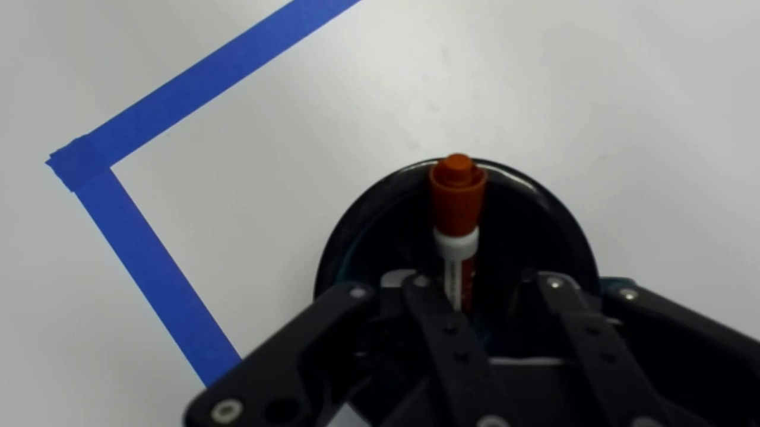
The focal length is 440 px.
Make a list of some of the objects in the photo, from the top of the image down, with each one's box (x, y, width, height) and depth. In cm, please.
- blue tape: [88, 0, 271, 166], 25.1 cm
- blue tape: [46, 136, 63, 56], 24.6 cm
- orange marker: [429, 154, 57, 160], 12.9 cm
- black bowl: [315, 159, 284, 152], 16.1 cm
- blue tape: [76, 170, 164, 215], 23.8 cm

